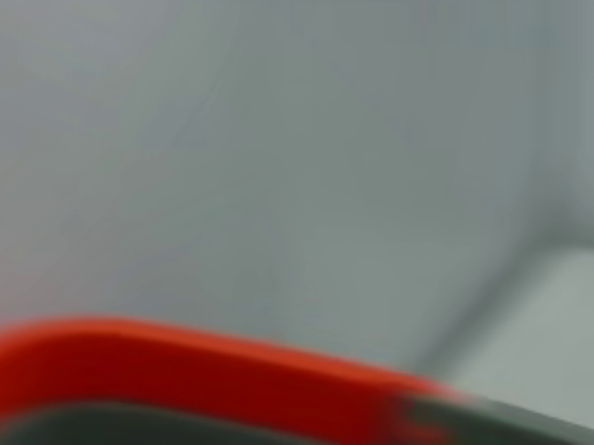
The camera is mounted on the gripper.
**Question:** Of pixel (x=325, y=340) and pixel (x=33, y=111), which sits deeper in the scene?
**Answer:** pixel (x=325, y=340)

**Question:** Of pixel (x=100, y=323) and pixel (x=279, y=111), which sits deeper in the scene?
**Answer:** pixel (x=279, y=111)

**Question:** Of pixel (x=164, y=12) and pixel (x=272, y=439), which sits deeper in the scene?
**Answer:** pixel (x=164, y=12)

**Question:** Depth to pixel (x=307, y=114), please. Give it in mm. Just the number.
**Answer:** 657

